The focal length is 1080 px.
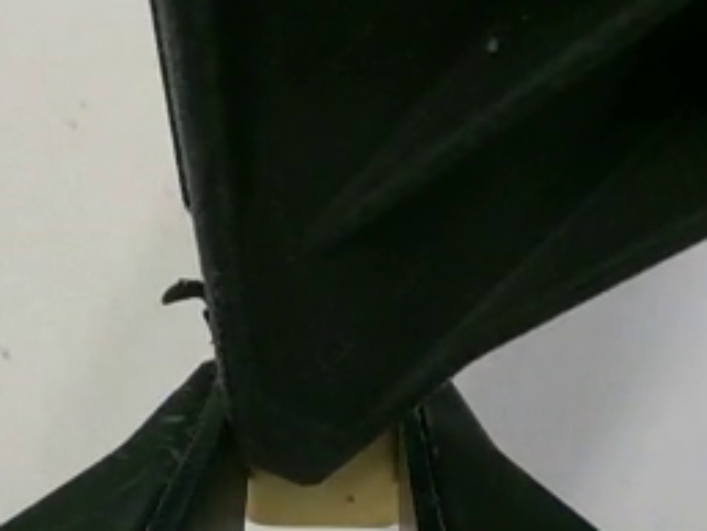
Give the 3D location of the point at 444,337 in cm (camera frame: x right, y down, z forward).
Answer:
(0.9, 0.7, 11.1)

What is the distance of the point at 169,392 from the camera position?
37.5cm

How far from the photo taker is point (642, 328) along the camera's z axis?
0.341 meters

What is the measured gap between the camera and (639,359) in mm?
341

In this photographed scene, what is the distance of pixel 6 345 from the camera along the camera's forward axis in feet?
1.275

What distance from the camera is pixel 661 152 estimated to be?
0.101 m

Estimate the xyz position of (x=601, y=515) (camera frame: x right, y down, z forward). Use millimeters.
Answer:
(79, 80, 343)

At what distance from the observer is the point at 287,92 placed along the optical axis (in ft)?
0.292

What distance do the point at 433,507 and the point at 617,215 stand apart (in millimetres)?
33

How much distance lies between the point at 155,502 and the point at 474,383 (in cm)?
26.5

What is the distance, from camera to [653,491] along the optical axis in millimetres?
339

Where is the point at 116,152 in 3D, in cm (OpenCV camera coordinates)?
(-8.3, -4.0, 38.0)

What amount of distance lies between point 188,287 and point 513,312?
0.880 ft

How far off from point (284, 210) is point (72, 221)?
0.992 feet

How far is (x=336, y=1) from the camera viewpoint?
0.280 ft

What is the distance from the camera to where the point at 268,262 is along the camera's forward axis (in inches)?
3.91
